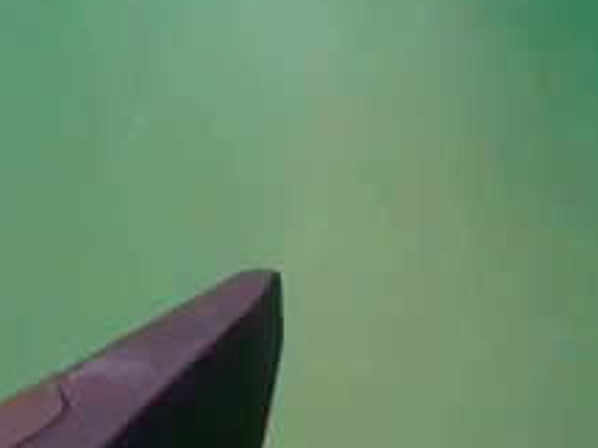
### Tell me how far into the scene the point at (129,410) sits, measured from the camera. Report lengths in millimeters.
Depth: 73 millimeters.

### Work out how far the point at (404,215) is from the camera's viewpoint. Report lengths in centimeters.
The camera is 22.1 centimeters from the point at (404,215).

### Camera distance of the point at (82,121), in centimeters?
About 25.8 centimeters.

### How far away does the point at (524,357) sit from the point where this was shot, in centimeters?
Close to 19.3 centimeters.

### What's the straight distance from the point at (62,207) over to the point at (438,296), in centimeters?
About 9.9 centimeters.

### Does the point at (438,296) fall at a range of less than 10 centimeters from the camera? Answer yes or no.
No

